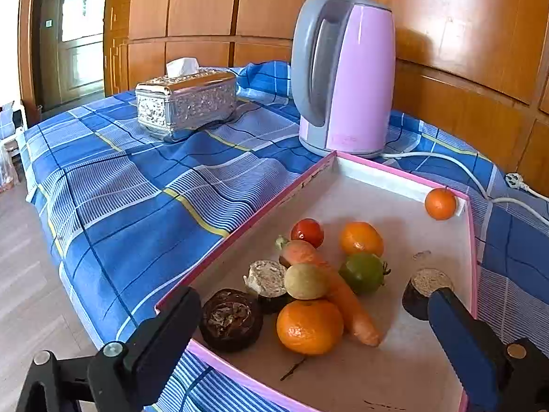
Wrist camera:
3D dist the red tomato at (308, 231) to the pink-rimmed tray at (285, 213) - 5.1cm.
more remote of the pink kettle and the green tomato at (363, 272) - The pink kettle.
the pink-rimmed tray vs the yellowish fruit farther - The pink-rimmed tray.
deeper object, the carrot vs the silver tissue box - The silver tissue box.
